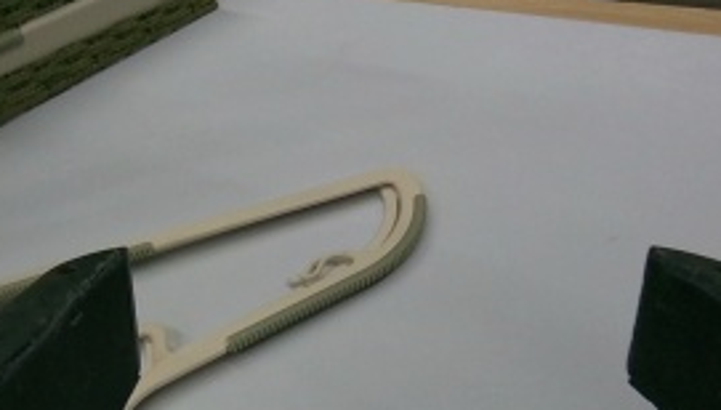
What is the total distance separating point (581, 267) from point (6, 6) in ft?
1.346

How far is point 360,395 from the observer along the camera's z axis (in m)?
0.209

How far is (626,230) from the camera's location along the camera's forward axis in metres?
0.262

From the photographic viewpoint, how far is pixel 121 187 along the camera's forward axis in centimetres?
33.7

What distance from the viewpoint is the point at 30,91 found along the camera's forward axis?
429 millimetres

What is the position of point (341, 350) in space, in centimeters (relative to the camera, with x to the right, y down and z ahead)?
(-0.7, 5.7, 22.5)

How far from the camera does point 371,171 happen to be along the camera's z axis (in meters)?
0.310

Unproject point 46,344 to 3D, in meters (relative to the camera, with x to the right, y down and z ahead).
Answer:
(-0.038, 0.017, 0.067)

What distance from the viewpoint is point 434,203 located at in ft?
0.956

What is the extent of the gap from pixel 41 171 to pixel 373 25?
27.5 centimetres

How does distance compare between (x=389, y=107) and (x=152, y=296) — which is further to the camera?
(x=389, y=107)

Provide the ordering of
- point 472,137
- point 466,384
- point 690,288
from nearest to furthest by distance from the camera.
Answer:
point 690,288 < point 466,384 < point 472,137

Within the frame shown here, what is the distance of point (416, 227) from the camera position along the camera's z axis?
271 mm

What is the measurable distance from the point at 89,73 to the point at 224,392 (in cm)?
35.2

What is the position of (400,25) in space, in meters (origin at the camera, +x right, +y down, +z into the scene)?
(0.031, -0.143, 0.473)

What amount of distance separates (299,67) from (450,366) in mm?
284

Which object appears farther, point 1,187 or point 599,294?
point 1,187

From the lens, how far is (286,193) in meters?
0.313

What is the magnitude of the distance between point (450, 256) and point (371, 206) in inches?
2.15

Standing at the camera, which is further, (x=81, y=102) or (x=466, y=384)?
(x=81, y=102)

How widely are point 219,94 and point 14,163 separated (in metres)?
0.145

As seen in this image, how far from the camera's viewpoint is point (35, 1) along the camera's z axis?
1.370 ft

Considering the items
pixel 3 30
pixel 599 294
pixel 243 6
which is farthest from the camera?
pixel 243 6
